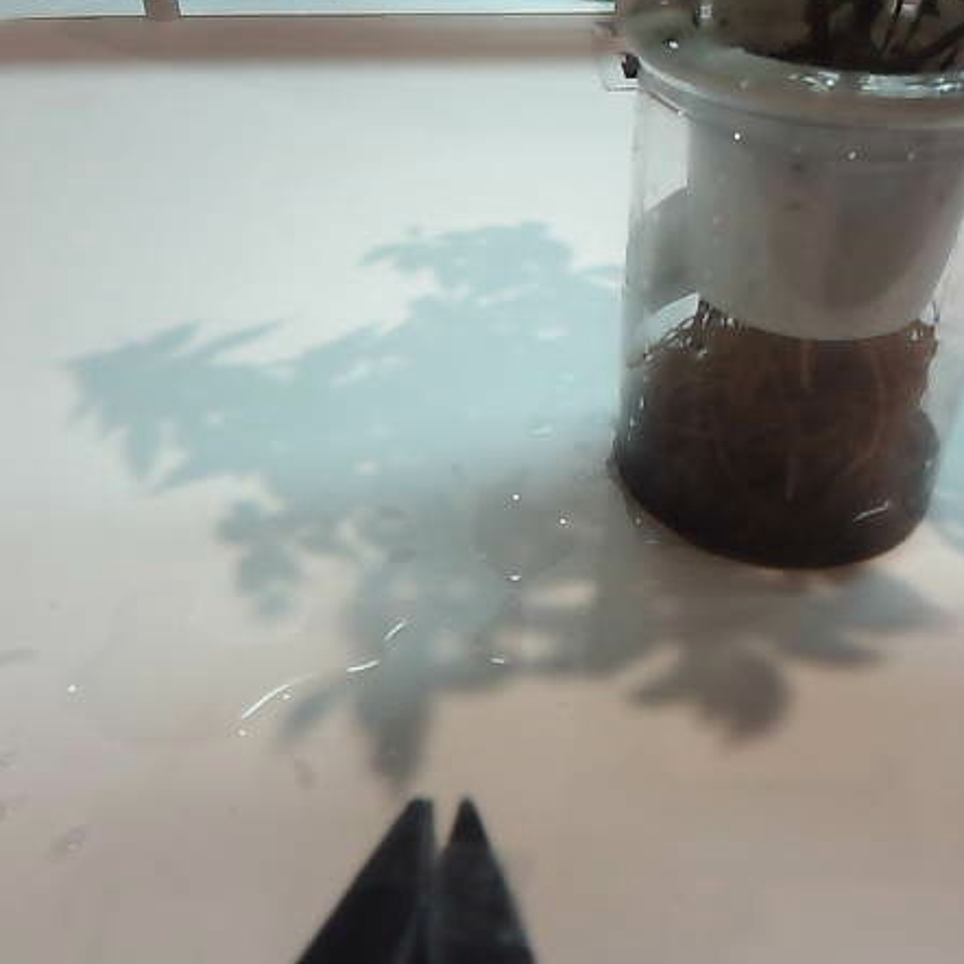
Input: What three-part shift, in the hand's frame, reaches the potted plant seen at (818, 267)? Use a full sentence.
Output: For the jaws to reach the potted plant seen at (818, 267), they need to travel 7.3 cm right, 0.3 cm up and 15.7 cm forward.
